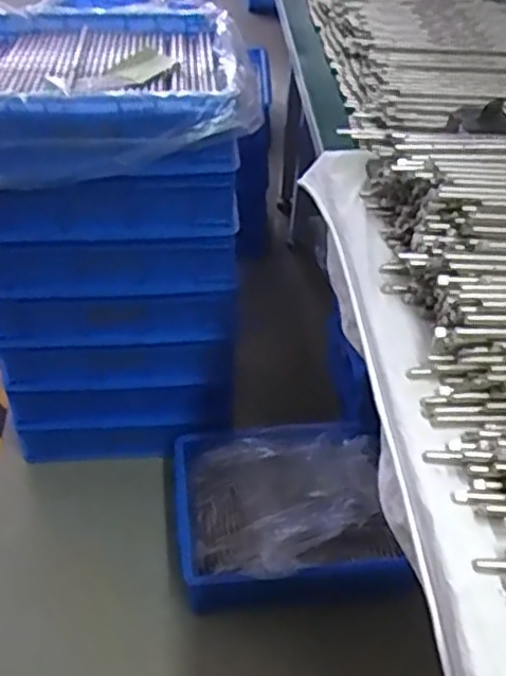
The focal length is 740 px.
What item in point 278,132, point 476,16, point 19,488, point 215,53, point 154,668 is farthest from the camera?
point 278,132

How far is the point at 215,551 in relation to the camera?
3.814ft

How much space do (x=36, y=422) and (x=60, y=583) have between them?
298 millimetres

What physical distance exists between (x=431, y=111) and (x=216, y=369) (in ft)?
1.997

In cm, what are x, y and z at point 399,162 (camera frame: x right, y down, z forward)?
(13.2, -15.7, 67.3)

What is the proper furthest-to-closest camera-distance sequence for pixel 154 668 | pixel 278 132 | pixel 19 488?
pixel 278 132
pixel 19 488
pixel 154 668

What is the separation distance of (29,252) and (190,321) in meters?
0.270

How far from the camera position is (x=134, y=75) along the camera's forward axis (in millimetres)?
1029

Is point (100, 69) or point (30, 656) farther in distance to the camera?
point (30, 656)

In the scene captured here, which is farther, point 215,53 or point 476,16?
point 215,53

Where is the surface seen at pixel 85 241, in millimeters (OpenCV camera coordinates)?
(-250, -143, 1103)

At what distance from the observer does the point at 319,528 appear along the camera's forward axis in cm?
119.1

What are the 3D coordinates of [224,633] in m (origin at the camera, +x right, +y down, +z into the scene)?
(-0.048, 0.504, 1.231)

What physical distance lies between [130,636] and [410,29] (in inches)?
41.55

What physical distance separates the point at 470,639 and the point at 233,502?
0.863m

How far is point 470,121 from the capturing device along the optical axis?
0.729 m

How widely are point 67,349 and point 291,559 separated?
506 millimetres

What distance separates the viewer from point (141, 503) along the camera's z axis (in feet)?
4.488

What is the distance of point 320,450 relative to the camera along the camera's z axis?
1.262m

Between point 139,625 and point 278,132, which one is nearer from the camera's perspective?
point 139,625

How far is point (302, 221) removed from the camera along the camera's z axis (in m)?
1.911

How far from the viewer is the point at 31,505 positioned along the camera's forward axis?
1368 mm

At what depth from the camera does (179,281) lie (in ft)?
3.775
